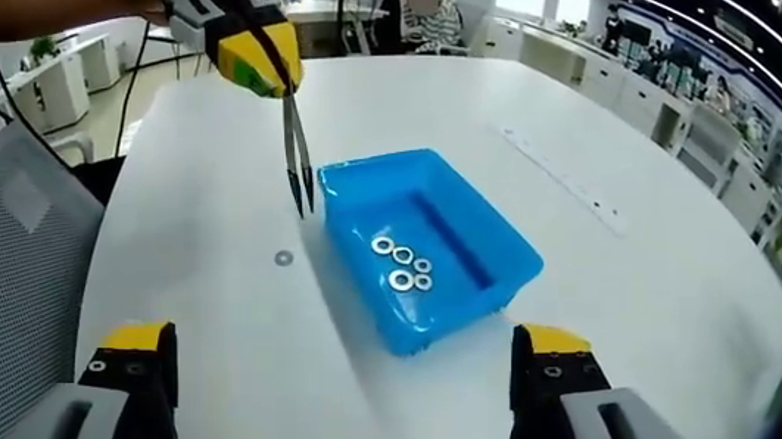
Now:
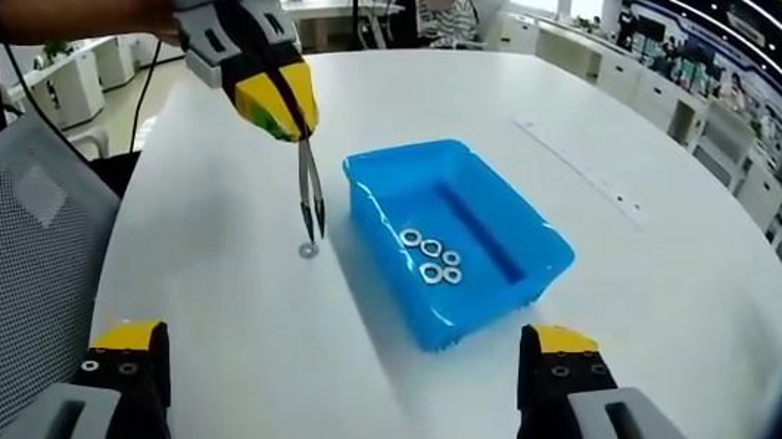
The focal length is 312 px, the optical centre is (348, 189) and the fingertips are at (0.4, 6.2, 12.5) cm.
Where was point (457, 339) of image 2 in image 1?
[426, 345]
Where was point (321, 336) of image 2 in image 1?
[296, 342]
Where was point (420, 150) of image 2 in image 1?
[395, 160]
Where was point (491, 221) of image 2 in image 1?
[463, 229]
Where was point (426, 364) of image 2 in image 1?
[396, 370]
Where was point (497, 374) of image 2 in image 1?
[466, 379]
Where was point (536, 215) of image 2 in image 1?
[506, 224]
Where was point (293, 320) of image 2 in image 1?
[269, 326]
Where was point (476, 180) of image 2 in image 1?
[449, 189]
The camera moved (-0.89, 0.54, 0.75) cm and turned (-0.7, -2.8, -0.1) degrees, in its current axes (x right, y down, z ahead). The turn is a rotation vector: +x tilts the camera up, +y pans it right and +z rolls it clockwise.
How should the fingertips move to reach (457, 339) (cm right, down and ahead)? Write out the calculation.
In image 1: (426, 345)
Lens distortion: too large to triangulate
Depth by eye: about 17.3 cm
Right of the camera: about 6.9 cm
Down from the camera: about 9.5 cm
From the fingertips = (right, down, depth) - fingertips = (6.9, 9.5, 17.3) - (0.4, 6.2, 12.5) = (6.5, 3.3, 4.8) cm
Is that point where the fingertips would close? no
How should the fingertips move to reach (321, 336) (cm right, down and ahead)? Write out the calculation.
In image 1: (296, 342)
Lens distortion: too large to triangulate
Depth by eye: about 19.0 cm
Right of the camera: about -1.7 cm
Down from the camera: about 9.8 cm
From the fingertips = (right, down, depth) - fingertips = (-1.7, 9.8, 19.0) - (0.4, 6.2, 12.5) = (-2.1, 3.6, 6.5) cm
Is that point where the fingertips would close? no
